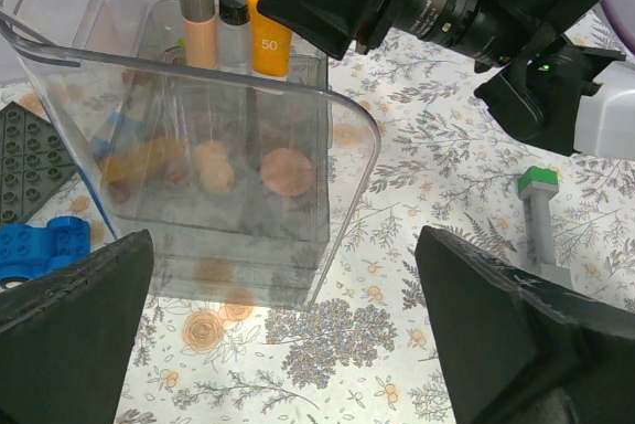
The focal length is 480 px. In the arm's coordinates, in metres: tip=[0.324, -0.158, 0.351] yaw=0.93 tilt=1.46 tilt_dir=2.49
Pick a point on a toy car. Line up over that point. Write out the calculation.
Toy car: pixel (35, 251)
Where the gripper would land: (253, 405)
Offset right in the image ~ -0.215 m
Offset up in the image ~ 0.124 m
Image right, in the arm's axes = (cos(yaw), sin(yaw)) = (cos(0.93), sin(0.93)) = (0.598, 0.802)
Image up, in the arm's axes = (-sin(yaw), cos(yaw)) = (-0.802, 0.598)
Move = offset right * image right + offset up * image up = -0.215 * (0.598, 0.802) + 0.124 * (-0.802, 0.598) = (-0.228, -0.098) m
Target = tip + move = (0.324, -0.158) + (-0.228, -0.098) = (0.096, -0.256) m
Length of the move = sqrt((-0.228)**2 + (-0.098)**2) = 0.248 m
Lined up to begin with (within 0.02 m)? 0.248 >= 0.02, so no
